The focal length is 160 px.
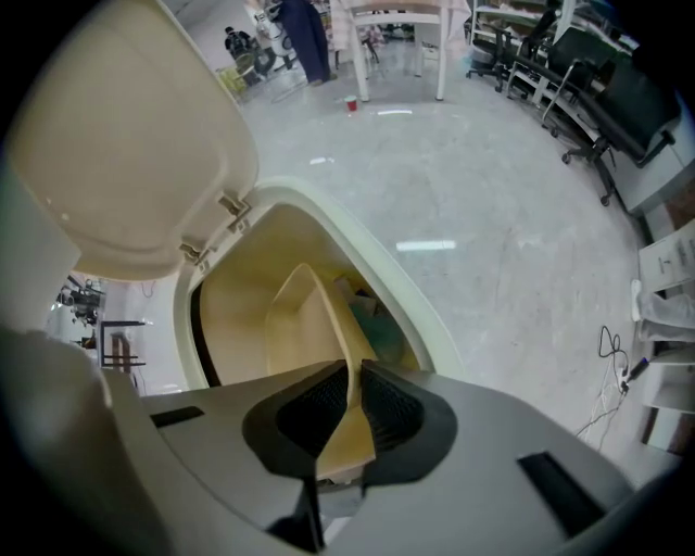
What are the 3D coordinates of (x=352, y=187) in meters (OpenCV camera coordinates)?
(-0.001, -0.354, 0.583)

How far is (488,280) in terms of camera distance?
0.409 meters

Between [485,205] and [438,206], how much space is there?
0.619 ft

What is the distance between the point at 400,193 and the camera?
1.758ft

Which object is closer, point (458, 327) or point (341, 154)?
point (458, 327)

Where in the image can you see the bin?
[402, 293]

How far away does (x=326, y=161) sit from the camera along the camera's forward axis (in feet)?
2.146

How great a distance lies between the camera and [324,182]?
2.030ft

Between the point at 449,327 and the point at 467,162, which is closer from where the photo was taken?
the point at 449,327

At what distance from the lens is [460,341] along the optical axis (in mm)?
388

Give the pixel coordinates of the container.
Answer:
(315, 326)

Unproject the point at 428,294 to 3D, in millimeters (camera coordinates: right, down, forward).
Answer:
(214, 44, 438)

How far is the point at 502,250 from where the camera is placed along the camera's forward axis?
41.8 centimetres

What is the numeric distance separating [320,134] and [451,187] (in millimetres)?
750

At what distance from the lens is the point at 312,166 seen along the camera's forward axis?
0.664 metres

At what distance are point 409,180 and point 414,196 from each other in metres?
0.078

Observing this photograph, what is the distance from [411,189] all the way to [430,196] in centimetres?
7.4

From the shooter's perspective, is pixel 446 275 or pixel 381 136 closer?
pixel 446 275

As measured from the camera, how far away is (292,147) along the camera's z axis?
75.0 centimetres
